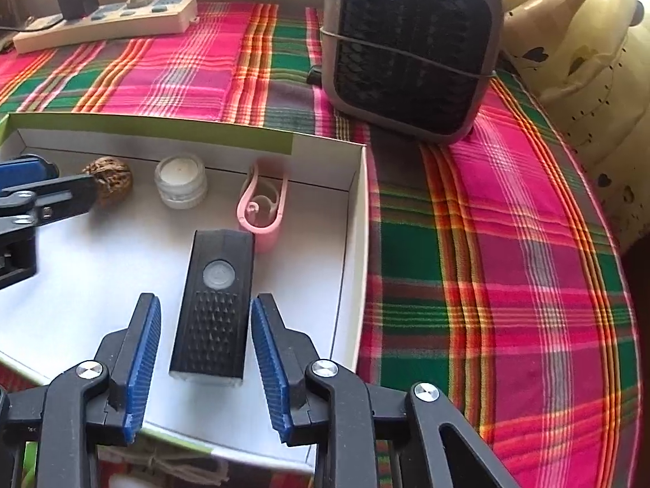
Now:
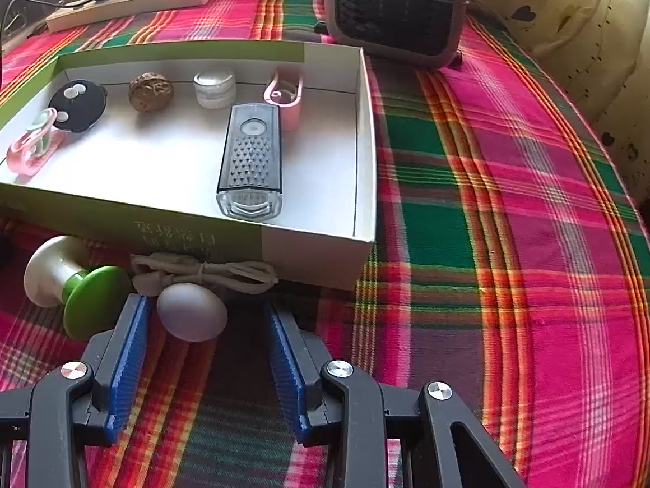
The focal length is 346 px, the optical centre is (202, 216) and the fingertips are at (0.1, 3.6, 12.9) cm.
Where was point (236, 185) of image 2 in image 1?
[192, 368]
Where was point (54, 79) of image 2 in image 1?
[5, 143]
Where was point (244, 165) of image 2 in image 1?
[203, 339]
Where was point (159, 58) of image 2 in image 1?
[121, 132]
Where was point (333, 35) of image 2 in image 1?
[329, 94]
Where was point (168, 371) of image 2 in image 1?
out of view
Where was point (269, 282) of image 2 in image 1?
[219, 480]
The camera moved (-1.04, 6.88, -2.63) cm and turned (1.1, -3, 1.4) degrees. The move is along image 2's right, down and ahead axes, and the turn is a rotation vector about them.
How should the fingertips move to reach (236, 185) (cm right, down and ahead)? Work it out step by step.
Match in image 1: (192, 368)
Lens distortion: small
Without the rotation = (192, 368) rotated by (-1.1, 3, -1.4) degrees = (214, 376)
Shift in y = 376 - 185 = 191 px
Pixels from centre = 376 - 216 = 160 px
Depth = (focal length × move down - pixels from centre × move ahead) / shift = (346 × 6.88 - 160 × (-2.63)) / 191 = (2380.48 - (-420.8)) / 191 = 2801.28 / 191 = 14.7 cm
Right of the camera = (x - centre x) × depth / focal length = (236 - 202) × 14.7 / 346 = 1.4 cm
Down from the camera = (y - centre y) × depth / focal length = (185 - 216) × 14.7 / 346 = -1.3 cm
Offset = (right, down, depth) - fingertips = (1.4, -1.3, 14.7) - (0.1, 3.6, 12.9) = (1.3, -4.9, 1.8) cm
Would the fingertips close on that exact spot? no
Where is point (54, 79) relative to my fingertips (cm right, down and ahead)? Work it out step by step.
Match in image 1: (5, 143)
Lens distortion: too large to triangulate
Estimated depth ≈ 25.6 cm
Right of the camera ≈ -12.5 cm
Down from the camera ≈ -11.5 cm
Offset = (right, down, depth) - fingertips = (-12.5, -11.5, 25.6) - (0.1, 3.6, 12.9) = (-12.6, -15.1, 12.7) cm
Would the fingertips close on that exact spot? no
